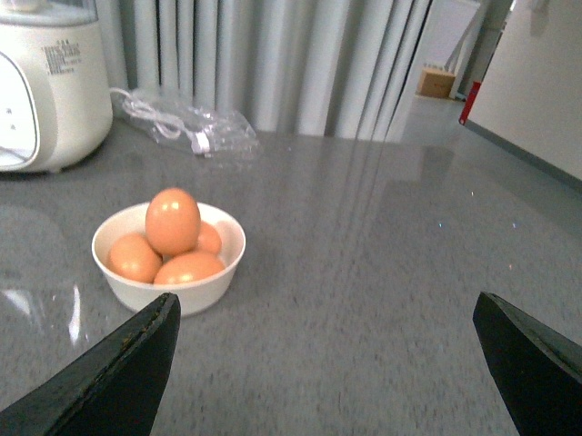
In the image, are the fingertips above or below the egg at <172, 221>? Below.
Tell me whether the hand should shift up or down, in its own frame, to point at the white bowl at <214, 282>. Down.
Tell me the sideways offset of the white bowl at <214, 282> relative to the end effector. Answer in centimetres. Left by 6.6 centimeters.
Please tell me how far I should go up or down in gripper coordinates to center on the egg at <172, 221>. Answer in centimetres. Down by 6.7 centimeters.
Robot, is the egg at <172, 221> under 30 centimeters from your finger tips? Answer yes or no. Yes.
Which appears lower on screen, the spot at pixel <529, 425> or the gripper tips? The spot at pixel <529, 425>.
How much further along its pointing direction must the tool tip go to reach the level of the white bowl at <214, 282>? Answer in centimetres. Approx. 13.2 centimeters.
